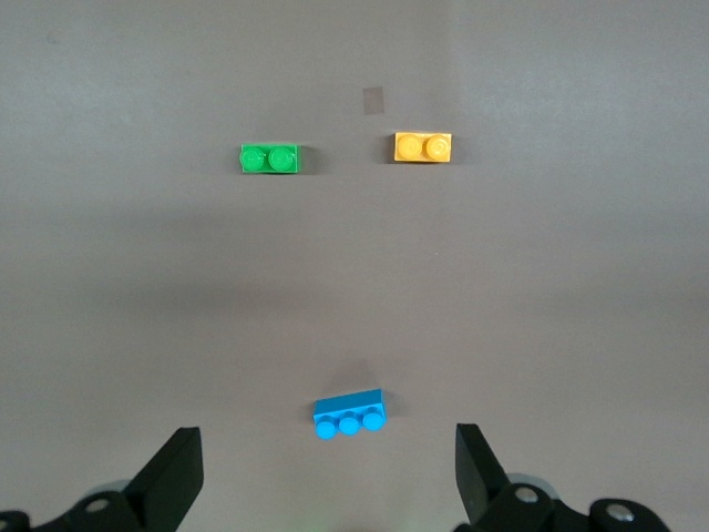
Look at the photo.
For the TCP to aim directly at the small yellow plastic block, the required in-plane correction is 2.9 inches right and 6.8 inches up.
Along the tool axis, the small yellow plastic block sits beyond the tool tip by 13.0 inches.
